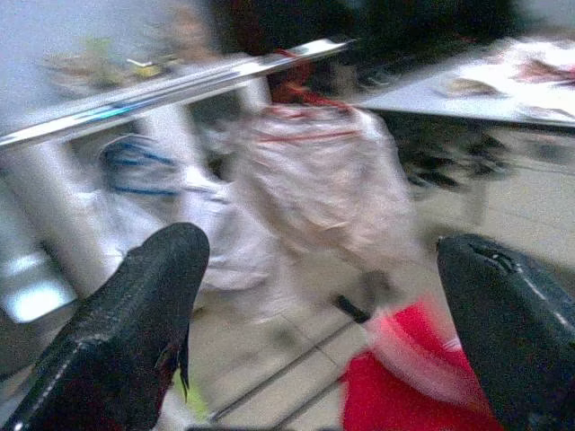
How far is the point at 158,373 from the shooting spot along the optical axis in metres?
0.071

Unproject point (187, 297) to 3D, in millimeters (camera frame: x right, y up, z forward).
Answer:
(-24, -20, 87)

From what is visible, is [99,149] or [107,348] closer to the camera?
[107,348]

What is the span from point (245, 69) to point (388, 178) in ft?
1.237

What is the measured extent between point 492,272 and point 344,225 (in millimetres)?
759

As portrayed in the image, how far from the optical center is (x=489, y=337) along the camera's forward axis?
0.252ft

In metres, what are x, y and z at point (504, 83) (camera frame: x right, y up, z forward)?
(0.515, 0.311, 0.861)

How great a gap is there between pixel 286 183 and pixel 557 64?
0.682 metres

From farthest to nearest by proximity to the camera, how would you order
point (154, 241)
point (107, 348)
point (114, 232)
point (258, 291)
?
point (258, 291), point (114, 232), point (154, 241), point (107, 348)

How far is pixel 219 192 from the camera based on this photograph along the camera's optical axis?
607 millimetres

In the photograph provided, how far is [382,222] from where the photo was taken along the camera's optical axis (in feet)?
2.762

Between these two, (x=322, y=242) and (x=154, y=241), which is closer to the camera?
(x=154, y=241)

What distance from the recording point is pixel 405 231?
86.1 centimetres

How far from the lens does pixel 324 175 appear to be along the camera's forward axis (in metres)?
0.848

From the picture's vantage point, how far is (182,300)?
8.4cm

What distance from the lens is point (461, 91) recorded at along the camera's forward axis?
0.916 meters

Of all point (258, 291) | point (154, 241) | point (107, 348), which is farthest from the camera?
point (258, 291)

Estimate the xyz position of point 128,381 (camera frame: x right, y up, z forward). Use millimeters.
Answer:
(-27, -29, 63)

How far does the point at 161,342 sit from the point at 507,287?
0.224 ft

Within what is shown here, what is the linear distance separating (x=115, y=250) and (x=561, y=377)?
55.2 cm

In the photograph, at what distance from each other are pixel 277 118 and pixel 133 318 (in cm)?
79.9

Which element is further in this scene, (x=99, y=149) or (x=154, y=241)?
(x=99, y=149)

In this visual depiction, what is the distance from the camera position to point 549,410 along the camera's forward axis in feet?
0.204
